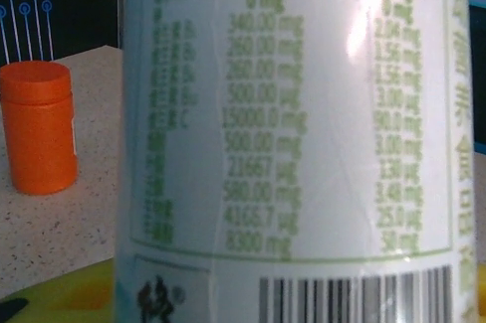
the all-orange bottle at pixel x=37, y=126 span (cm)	11.6
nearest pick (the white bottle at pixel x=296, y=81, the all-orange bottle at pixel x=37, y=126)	white bottle
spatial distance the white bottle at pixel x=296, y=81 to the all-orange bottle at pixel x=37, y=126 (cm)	33.7
